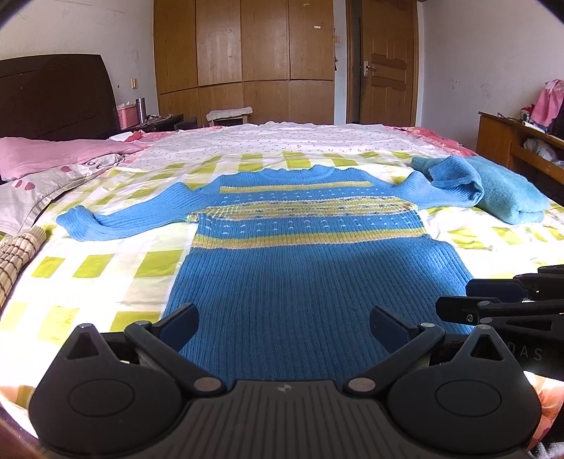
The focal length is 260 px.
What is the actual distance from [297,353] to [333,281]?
93 millimetres

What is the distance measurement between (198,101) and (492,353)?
263.8cm

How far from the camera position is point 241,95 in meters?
2.123

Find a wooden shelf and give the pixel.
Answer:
[518,141]

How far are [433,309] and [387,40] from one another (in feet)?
10.534

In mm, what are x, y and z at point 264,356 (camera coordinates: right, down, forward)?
(-15, 89, 197)

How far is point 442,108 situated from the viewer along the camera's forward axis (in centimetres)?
227.3

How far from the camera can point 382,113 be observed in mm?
2636

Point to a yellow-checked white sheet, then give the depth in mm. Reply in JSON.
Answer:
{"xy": [105, 268], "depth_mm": 300}

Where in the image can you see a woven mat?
(17, 254)

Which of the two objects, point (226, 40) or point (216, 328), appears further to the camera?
point (226, 40)

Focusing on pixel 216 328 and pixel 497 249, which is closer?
pixel 216 328

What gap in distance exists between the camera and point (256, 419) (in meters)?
0.048

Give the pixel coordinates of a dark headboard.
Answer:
(53, 95)

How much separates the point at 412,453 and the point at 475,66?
2882 mm

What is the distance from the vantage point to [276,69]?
200.2 cm

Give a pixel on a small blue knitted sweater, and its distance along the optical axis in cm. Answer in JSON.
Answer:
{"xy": [302, 226], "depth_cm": 35.0}

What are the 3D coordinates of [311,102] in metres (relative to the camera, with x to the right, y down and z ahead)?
(0.260, -1.341, 2.208)

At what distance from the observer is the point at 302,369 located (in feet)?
0.610

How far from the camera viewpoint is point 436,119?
2429mm

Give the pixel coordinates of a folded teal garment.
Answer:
[510,197]

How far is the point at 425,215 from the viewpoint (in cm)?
40.0

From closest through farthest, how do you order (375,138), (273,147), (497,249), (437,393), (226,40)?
(437,393) → (497,249) → (273,147) → (375,138) → (226,40)
